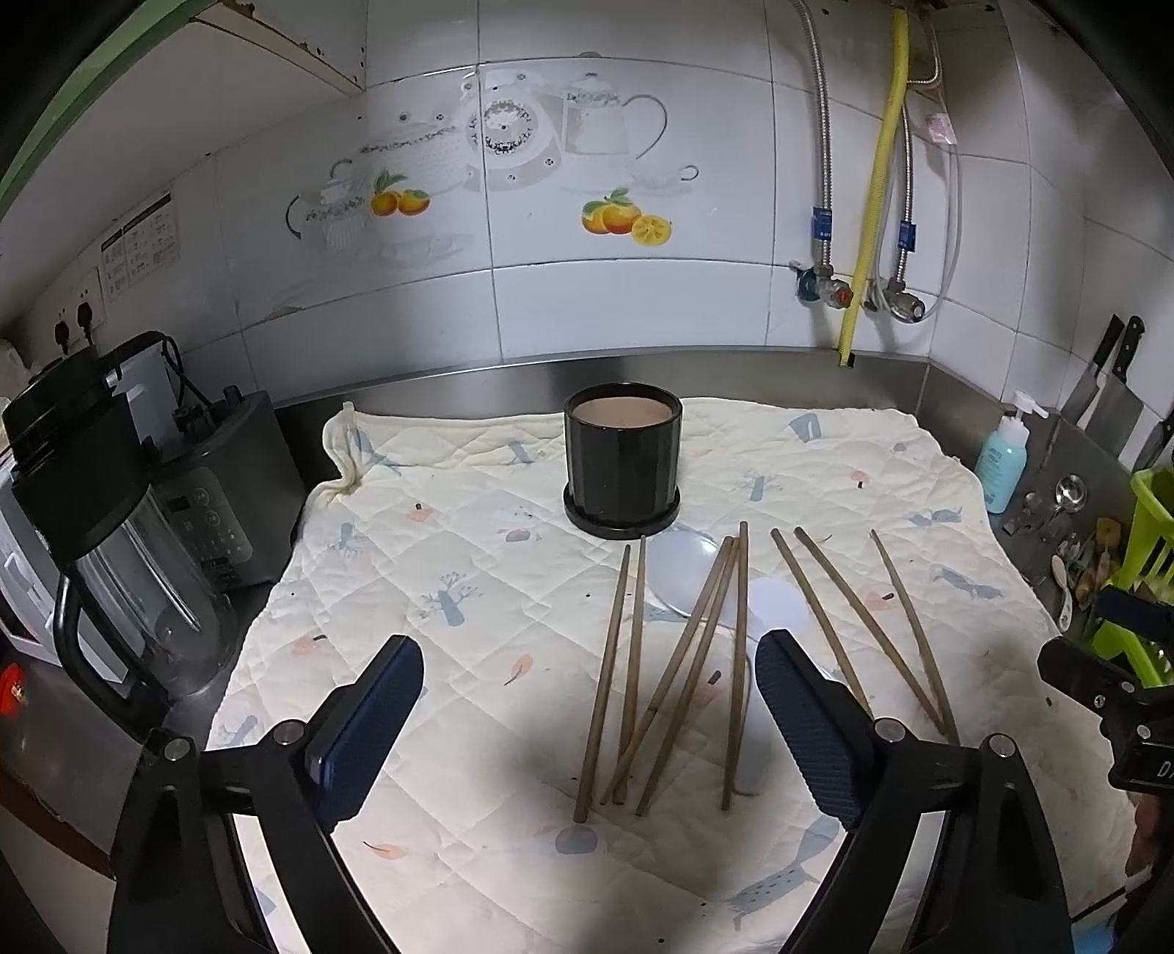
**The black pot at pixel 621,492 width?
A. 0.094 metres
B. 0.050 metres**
A

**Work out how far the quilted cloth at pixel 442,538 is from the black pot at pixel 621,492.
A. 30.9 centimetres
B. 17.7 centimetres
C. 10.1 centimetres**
B

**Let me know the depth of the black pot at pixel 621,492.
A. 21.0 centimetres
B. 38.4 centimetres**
B

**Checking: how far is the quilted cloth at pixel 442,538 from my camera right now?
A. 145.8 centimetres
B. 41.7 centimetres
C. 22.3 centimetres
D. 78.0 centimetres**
B

